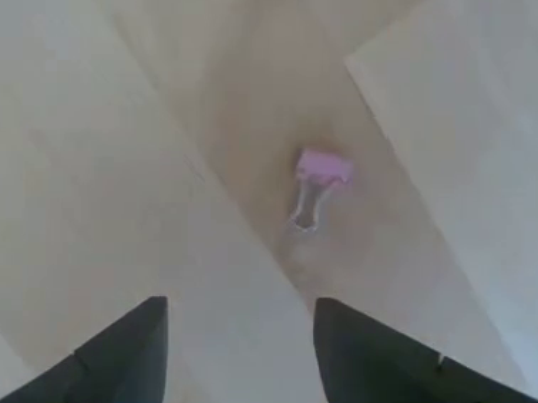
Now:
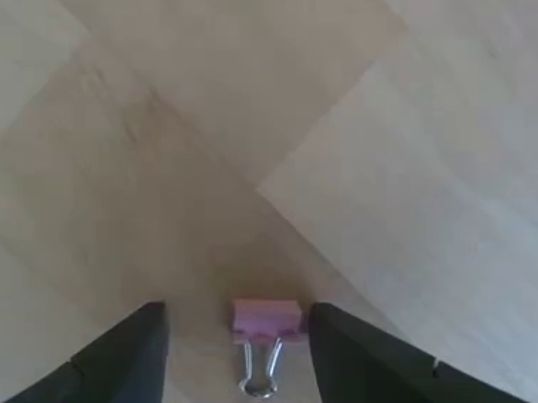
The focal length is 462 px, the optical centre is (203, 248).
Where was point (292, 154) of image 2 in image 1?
[376, 39]
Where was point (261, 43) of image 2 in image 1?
out of view
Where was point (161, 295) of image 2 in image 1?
[249, 130]
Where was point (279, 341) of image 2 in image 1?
[329, 186]
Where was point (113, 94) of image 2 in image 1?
out of view
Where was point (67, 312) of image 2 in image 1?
[175, 128]
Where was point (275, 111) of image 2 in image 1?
[372, 1]
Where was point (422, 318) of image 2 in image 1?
[444, 196]
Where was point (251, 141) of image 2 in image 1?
[347, 21]
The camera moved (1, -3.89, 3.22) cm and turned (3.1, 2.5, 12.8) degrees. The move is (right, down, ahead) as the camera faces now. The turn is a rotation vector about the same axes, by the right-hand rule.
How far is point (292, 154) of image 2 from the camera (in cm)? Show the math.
Match in image 1: (376, 39)
Lens distortion: small
Without the rotation = (376, 39) rotated by (-3.1, -2.5, -12.8) degrees = (304, 41)
Disparity in y = 41 − 154 = -113 px
Pixels from centre = 41 − 248 = -207 px
Depth = (focal length × move down − pixels from centre × move ahead) / disparity = (462 × (-3.89) − (-207) × 3.22) / (-113) = (-1797.18 − (-666.54)) / (-113) = -1130.64 / (-113) = 10.0 cm
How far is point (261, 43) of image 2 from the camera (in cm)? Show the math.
Match in image 1: out of view, so can't triangulate
Depth by eye ≈ 9.3 cm
